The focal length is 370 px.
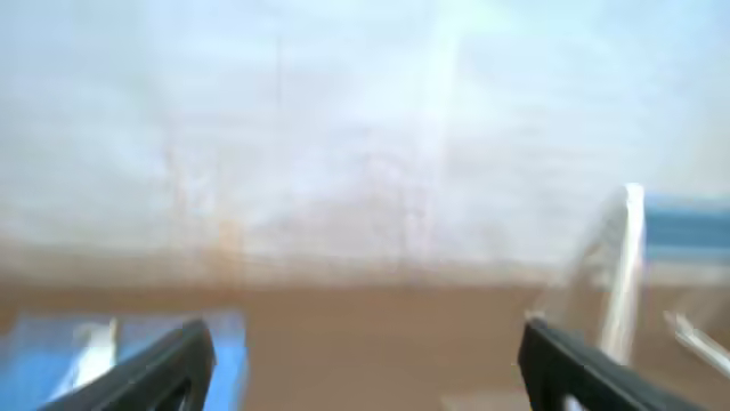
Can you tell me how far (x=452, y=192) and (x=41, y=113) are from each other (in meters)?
0.699

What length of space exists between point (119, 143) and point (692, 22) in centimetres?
101.0

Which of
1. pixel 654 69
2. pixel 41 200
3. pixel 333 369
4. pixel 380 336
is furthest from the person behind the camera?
pixel 654 69

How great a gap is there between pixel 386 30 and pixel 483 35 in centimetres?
16.5

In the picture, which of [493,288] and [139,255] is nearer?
[139,255]

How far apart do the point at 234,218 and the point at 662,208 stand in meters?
0.639

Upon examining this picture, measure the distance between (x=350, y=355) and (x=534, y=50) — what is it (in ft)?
1.923

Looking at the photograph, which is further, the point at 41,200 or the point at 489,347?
the point at 41,200

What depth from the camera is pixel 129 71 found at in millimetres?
569

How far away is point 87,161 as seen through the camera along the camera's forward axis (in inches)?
23.82

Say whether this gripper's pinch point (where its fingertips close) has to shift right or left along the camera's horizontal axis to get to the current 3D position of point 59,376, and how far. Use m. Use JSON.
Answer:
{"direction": "left", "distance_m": 0.358}

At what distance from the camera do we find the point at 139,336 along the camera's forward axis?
1.700ft

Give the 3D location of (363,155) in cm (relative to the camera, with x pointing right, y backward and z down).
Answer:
(1.2, -66.4, -9.1)

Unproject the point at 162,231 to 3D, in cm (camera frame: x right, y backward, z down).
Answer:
(-34.9, -66.2, 4.4)

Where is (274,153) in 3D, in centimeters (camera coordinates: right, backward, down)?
(-14.3, -64.2, -9.2)

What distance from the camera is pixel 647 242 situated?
463mm

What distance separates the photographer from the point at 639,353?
1.953ft

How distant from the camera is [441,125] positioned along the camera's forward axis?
2.178ft

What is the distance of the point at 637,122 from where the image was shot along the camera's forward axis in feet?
2.333

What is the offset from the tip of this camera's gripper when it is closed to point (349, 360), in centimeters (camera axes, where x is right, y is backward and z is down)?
(-1.0, -42.5, 18.1)

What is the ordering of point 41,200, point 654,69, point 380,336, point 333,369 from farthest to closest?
1. point 654,69
2. point 41,200
3. point 380,336
4. point 333,369

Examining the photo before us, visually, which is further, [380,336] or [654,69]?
[654,69]

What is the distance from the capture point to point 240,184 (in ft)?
2.142

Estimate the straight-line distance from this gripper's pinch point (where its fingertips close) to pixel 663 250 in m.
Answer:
0.543

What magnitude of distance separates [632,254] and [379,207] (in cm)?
39.3

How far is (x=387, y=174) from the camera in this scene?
0.681 metres

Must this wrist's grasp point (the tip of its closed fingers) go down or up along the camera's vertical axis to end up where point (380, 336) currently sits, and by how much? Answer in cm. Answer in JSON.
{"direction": "down", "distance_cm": 16.5}
